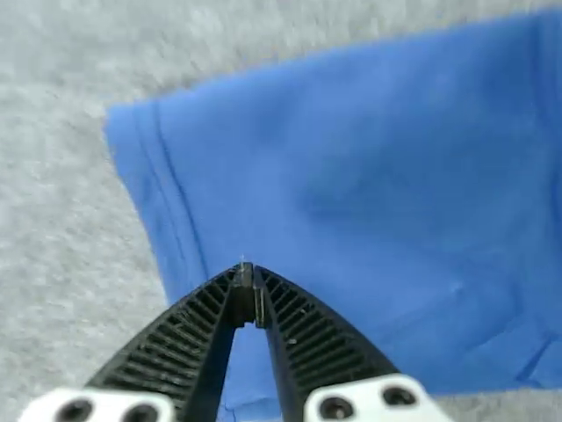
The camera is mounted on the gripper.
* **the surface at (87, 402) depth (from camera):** 72 mm
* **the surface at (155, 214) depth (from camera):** 169 mm
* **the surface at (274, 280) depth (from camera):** 120 mm
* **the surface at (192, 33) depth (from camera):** 158 mm
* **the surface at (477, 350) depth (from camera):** 168 mm
